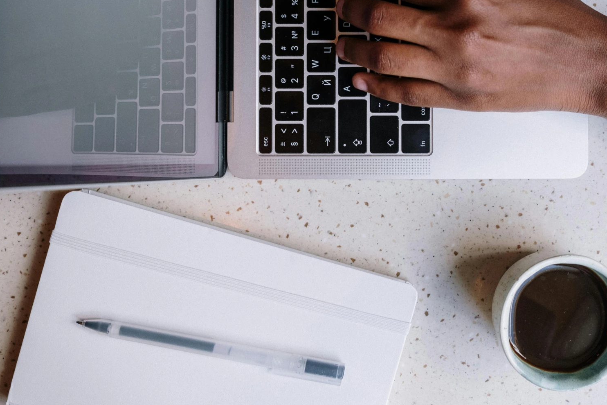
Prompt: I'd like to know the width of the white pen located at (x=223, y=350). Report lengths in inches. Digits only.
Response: 0.4

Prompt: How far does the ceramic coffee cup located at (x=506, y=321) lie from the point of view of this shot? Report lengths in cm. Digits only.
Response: 34.0

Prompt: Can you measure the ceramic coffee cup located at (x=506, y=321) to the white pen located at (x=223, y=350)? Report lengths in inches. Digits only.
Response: 6.5

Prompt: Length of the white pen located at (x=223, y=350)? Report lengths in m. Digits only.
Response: 0.160

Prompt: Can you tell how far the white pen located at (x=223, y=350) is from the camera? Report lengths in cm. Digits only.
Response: 36.2

